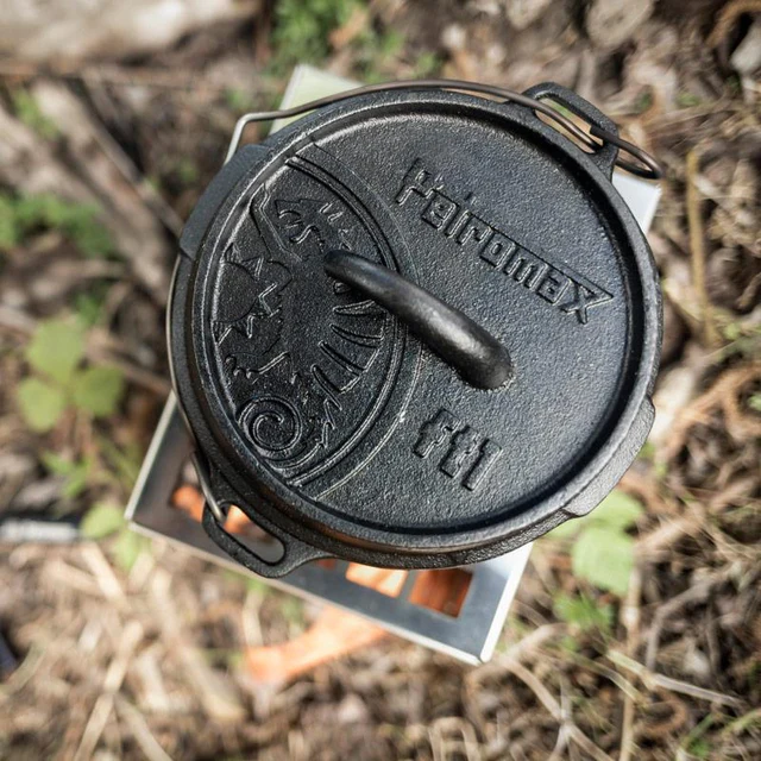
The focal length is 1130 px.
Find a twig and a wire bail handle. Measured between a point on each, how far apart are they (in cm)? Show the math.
Twig: at (697, 245), depth: about 52.1 cm
Wire bail handle: at (528, 101), depth: about 39.5 cm
Difference across the image: about 10.1 cm
Depth difference = 52.1 - 39.5 = 12.6 cm
Distance = sqrt(difference across the image^2 + depth difference^2) = sqrt(10.1^2 + 12.6^2) = 16.1 cm
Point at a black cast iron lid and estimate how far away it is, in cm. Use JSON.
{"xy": [370, 375], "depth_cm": 38.0}
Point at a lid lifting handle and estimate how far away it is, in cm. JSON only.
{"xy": [427, 320], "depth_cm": 35.3}
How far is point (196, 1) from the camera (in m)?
0.545
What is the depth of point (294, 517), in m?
0.380
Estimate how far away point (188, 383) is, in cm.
38.9
